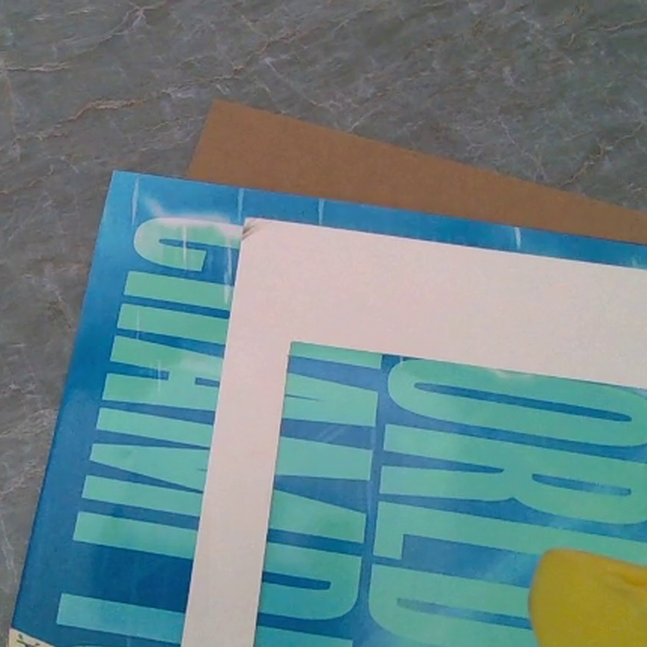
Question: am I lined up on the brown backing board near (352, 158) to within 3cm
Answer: No

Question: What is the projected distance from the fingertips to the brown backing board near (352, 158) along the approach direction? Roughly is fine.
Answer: 20cm

